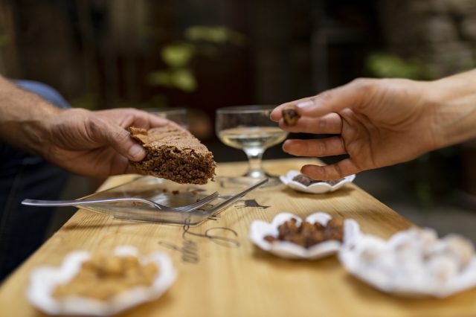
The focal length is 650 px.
**Question:** closer to camera: the fork at x=121, y=199 or the plate of baked nut cluster at x=101, y=282?
[A] the plate of baked nut cluster
[B] the fork
**Answer:** [A]

**Question:** does the spot at x=201, y=256 exceed 70 cm in distance from the camera
[A] No
[B] Yes
**Answer:** [A]

**Question:** What's the camera depth reading for the white scalloped plate at x=294, y=248?
[A] 52.1 cm
[B] 32.4 cm
**Answer:** [A]

**Question:** From the camera's point of view, is the wine glass at x=250, y=135 or the plate of crumbled cookie at x=303, y=235 farther away?
[A] the wine glass
[B] the plate of crumbled cookie
**Answer:** [A]

**Question:** What is the depth separation between the spot at x=109, y=262 and the spot at x=1, y=121, the farther of the two?
[A] 31.2 cm
[B] 43.9 cm
**Answer:** [A]

**Question:** Depth reading at the spot at x=297, y=255?
[A] 32.8 cm
[B] 52.4 cm
[C] 12.8 cm
[D] 20.5 cm
**Answer:** [B]

**Question:** Could you tell me how far apart the fork at x=121, y=199 and the white scalloped plate at x=294, y=248 really are?
[A] 13.5 cm
[B] 21.1 cm
[C] 33.0 cm
**Answer:** [B]

